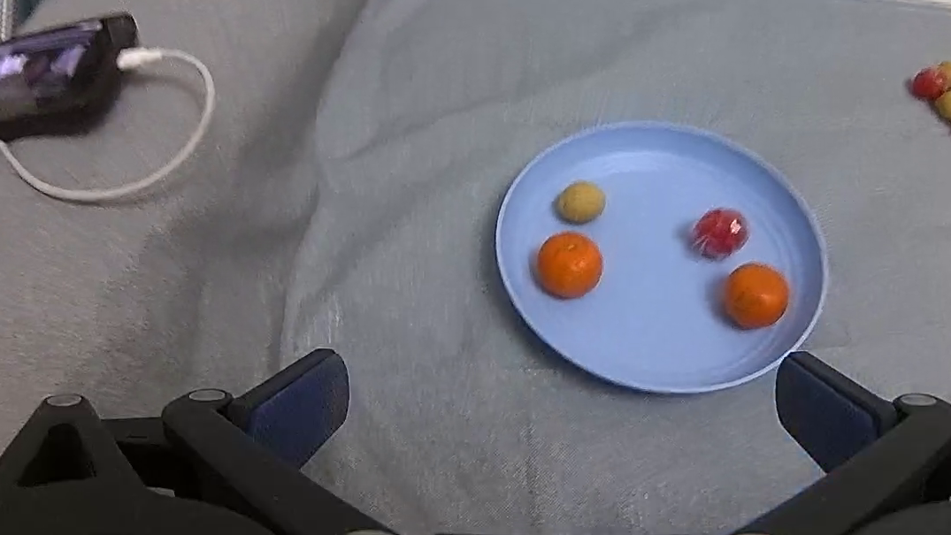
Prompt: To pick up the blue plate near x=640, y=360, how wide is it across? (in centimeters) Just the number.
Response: 19.8

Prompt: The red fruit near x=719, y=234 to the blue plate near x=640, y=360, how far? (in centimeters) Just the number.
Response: 9.2

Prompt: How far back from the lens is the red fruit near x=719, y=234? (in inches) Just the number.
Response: 15.2

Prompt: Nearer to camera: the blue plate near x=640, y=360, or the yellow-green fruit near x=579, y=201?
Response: blue plate

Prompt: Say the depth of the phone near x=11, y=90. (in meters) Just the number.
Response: 0.225

